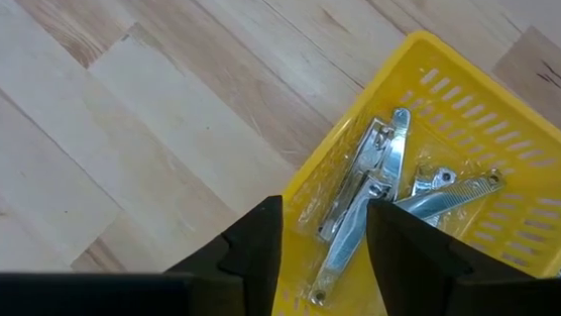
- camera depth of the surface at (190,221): 20 cm.
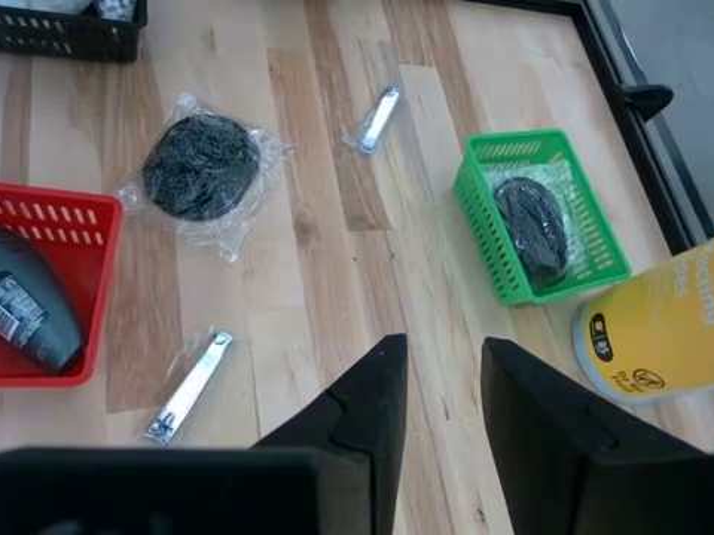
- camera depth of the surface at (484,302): 41 cm.
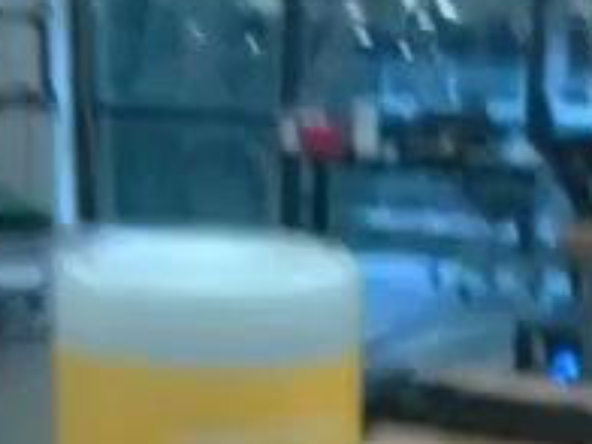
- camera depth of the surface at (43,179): 517 cm.
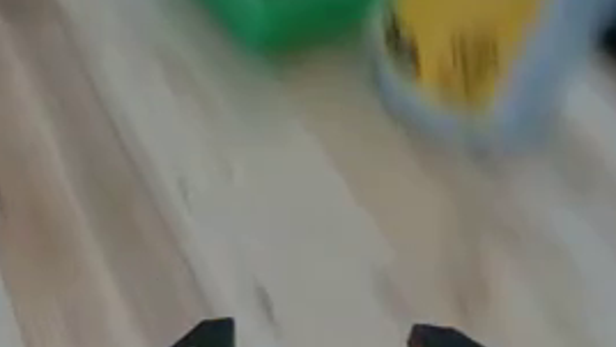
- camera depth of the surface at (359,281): 35 cm.
